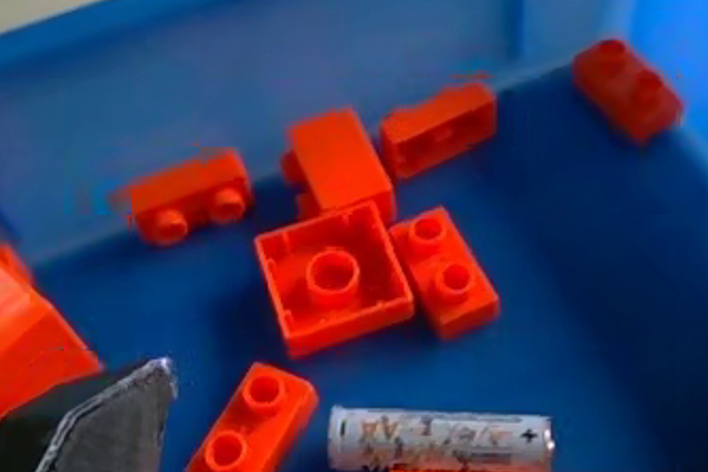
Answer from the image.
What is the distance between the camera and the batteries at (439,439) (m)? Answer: 0.176 metres
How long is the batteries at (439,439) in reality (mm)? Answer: 47 millimetres
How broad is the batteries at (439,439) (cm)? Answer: 1.2 centimetres
